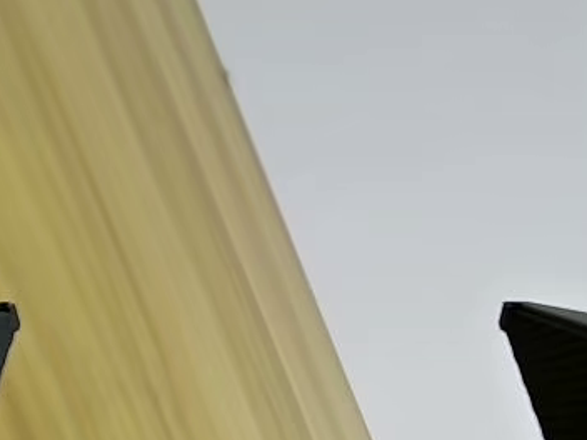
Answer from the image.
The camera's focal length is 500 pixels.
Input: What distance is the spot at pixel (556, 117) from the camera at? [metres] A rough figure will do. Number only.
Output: 0.64
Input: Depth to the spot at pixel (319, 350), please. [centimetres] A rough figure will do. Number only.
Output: 68
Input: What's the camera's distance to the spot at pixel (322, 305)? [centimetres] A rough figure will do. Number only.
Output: 70
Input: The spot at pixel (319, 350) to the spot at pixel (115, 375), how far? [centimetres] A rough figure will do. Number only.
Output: 43
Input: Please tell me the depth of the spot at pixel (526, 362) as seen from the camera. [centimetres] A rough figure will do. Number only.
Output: 9
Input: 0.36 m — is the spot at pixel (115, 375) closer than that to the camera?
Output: Yep
